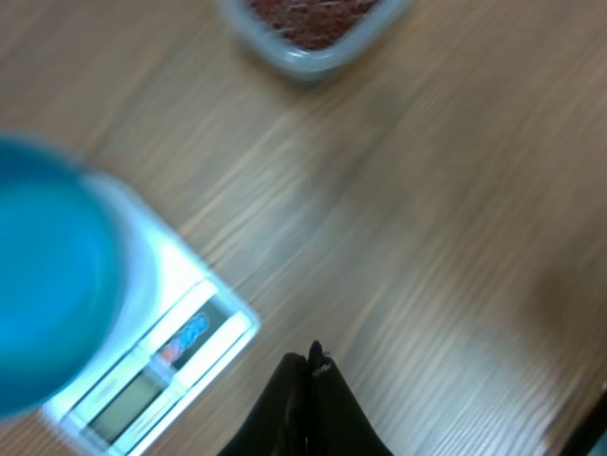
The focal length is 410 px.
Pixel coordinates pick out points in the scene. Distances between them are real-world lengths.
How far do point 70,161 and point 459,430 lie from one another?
1.302 feet

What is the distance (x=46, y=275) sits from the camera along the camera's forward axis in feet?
0.99

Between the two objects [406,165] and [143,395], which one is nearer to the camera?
[143,395]

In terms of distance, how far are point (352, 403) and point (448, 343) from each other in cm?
30.8

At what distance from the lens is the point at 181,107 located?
1.176ft

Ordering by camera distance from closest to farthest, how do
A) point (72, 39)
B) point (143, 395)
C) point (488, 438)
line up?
point (143, 395)
point (488, 438)
point (72, 39)

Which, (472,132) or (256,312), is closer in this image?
(256,312)

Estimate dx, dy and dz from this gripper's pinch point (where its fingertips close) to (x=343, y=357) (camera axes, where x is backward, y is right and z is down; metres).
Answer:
(-0.245, 0.032, 0.074)

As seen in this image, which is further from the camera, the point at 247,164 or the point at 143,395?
the point at 247,164

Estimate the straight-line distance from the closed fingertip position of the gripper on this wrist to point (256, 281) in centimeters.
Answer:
25.2

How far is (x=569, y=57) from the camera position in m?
0.38

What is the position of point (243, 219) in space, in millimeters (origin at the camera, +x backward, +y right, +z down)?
(-350, -51, -7)

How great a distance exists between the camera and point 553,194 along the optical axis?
14.29 inches

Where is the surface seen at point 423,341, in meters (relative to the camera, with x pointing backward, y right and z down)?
(-0.345, 0.101, 0.096)

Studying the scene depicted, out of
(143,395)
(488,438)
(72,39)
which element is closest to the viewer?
(143,395)

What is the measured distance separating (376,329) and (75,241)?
244mm

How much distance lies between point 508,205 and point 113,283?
0.33 metres

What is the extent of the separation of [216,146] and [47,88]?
0.15 m

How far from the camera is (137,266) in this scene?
12.22 inches

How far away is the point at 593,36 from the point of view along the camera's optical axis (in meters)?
0.38

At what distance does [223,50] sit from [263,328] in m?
0.24

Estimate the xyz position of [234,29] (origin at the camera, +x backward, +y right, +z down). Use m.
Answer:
(-0.368, -0.062, -0.177)

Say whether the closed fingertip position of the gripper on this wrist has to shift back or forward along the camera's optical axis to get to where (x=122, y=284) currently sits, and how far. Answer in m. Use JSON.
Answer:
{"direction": "forward", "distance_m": 0.200}

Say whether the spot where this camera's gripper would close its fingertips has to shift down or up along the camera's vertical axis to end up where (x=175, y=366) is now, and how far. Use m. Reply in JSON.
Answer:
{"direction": "down", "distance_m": 0.073}

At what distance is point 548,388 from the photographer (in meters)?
0.34

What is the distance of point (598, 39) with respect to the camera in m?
0.38

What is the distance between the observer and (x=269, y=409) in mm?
67
